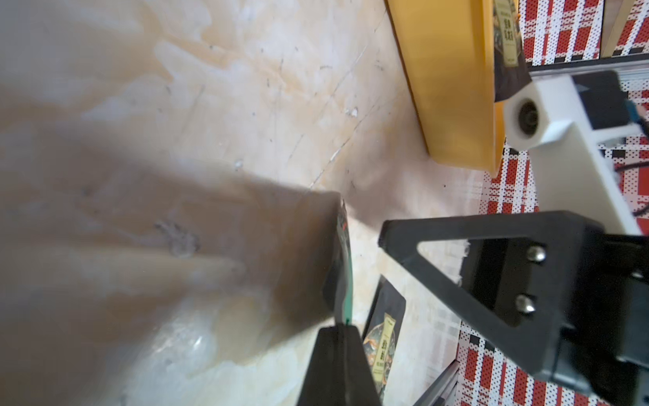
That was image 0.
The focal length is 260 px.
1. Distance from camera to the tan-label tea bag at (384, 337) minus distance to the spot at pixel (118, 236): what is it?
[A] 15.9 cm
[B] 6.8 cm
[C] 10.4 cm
[A]
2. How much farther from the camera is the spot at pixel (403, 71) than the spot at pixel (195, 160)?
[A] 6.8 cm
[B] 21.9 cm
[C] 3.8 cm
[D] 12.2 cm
[D]
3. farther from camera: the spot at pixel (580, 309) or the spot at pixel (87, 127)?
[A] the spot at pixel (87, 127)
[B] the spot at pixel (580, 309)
[B]
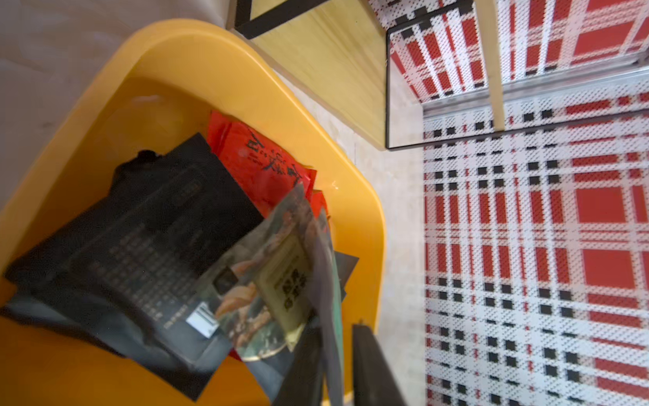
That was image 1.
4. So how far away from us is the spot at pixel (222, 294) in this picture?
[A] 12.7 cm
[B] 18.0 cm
[A]
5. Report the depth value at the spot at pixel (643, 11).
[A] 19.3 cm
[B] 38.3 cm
[B]
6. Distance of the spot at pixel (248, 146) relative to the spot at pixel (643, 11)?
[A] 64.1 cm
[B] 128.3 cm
[A]
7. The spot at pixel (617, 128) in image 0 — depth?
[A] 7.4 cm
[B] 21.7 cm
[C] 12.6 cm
[C]
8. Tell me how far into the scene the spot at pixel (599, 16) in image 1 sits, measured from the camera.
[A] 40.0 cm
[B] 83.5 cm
[A]
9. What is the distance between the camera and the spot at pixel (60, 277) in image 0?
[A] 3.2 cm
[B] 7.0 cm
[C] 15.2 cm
[B]
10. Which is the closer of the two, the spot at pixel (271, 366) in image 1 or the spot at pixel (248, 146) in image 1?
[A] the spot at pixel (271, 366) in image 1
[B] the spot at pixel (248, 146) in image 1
[A]
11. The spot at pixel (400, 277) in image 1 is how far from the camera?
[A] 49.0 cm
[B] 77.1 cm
[A]
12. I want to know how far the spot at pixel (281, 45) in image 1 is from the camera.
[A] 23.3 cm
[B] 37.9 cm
[A]
